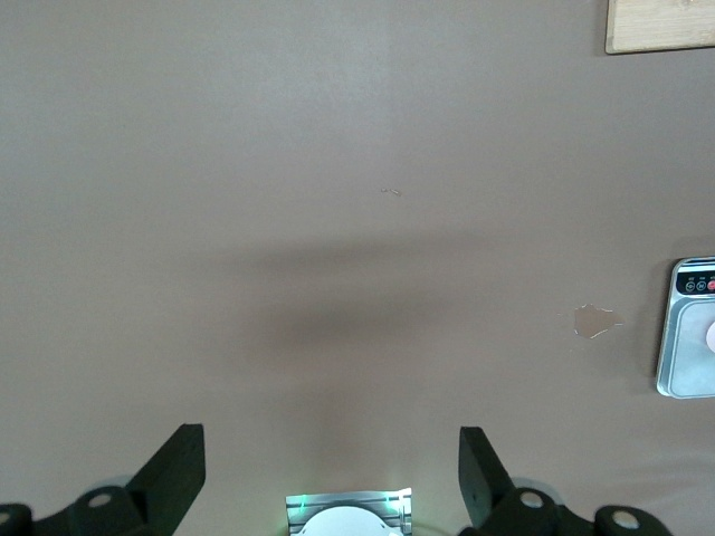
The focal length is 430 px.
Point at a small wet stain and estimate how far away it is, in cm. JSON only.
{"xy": [592, 321], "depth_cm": 59.6}
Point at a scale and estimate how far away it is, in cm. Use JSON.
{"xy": [686, 365], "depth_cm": 57.9}
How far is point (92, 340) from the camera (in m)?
0.586
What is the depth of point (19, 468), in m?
0.641
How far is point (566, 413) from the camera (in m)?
0.637
